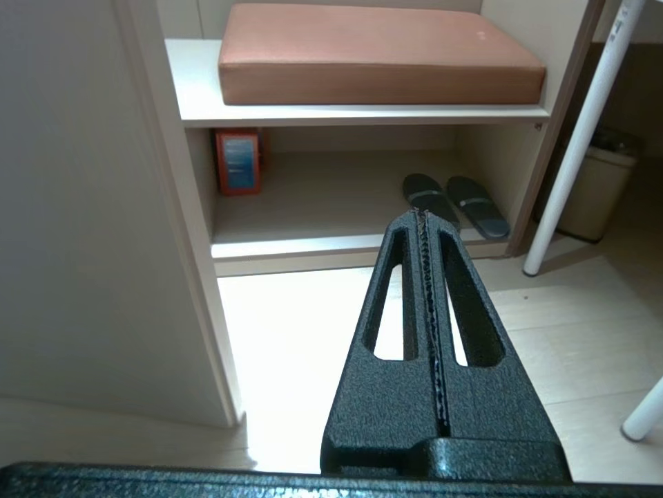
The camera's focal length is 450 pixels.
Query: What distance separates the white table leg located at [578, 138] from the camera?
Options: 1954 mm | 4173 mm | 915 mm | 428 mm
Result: 915 mm
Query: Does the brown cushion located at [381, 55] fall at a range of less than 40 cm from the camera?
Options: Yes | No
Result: No
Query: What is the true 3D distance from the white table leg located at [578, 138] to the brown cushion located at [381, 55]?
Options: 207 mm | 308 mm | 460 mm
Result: 460 mm
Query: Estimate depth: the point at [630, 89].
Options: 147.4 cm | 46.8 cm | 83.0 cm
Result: 147.4 cm
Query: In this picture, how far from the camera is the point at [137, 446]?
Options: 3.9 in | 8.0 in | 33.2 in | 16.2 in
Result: 33.2 in
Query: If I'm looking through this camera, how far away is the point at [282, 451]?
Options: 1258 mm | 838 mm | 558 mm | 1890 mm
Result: 838 mm
